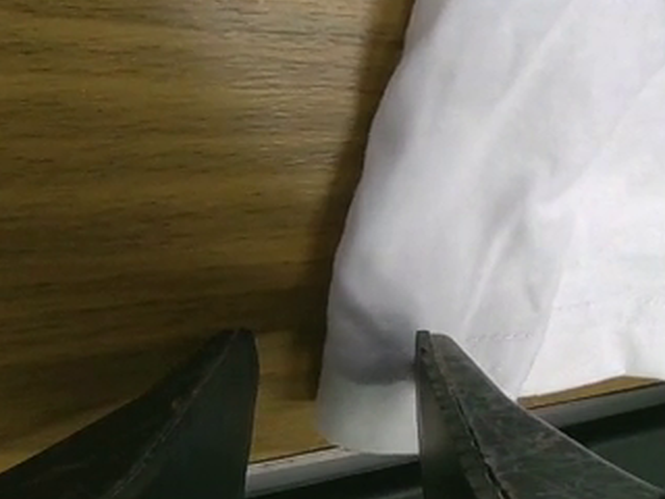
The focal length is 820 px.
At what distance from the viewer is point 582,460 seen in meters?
0.09

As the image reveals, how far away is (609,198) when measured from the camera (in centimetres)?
16.5

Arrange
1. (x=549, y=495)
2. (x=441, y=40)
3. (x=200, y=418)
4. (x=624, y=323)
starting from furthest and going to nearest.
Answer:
(x=624, y=323) > (x=441, y=40) > (x=200, y=418) > (x=549, y=495)

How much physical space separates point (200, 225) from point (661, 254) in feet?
0.35

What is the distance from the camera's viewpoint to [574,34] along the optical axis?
0.457ft

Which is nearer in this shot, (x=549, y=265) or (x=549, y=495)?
(x=549, y=495)

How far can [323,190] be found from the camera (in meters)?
0.14

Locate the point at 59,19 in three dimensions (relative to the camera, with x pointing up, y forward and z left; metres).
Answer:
(0.030, 0.108, 0.036)

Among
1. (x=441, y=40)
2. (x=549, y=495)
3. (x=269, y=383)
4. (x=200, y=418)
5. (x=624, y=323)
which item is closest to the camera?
(x=549, y=495)

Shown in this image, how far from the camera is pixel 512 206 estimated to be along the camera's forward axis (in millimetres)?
151

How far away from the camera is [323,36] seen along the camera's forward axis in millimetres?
125

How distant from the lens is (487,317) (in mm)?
161

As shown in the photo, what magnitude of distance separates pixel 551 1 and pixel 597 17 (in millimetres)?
13

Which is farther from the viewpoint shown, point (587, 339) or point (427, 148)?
point (587, 339)

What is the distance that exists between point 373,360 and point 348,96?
5.1cm

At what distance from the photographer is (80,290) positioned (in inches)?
5.16

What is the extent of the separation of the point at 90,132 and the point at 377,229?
50mm

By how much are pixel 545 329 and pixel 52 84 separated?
0.11 m

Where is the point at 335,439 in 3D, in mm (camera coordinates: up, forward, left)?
(-38, 164, -1)

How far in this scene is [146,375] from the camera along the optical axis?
14.6 centimetres

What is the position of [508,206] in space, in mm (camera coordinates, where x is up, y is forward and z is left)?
(8, 150, -33)

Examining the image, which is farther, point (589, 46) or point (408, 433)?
point (408, 433)
